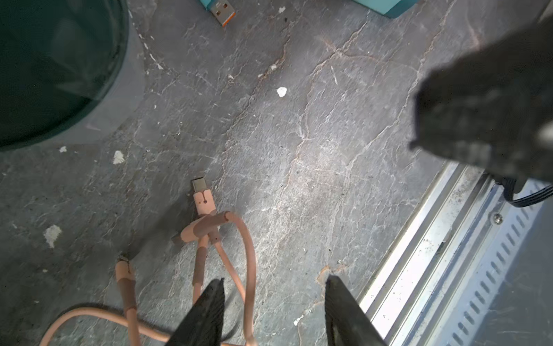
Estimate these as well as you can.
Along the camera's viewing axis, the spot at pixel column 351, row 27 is 17.9 cm out.
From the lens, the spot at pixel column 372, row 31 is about 18.5 cm away.
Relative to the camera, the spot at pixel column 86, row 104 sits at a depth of 8.0 cm.
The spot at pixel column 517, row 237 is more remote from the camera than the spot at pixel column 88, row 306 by 11.0 cm.
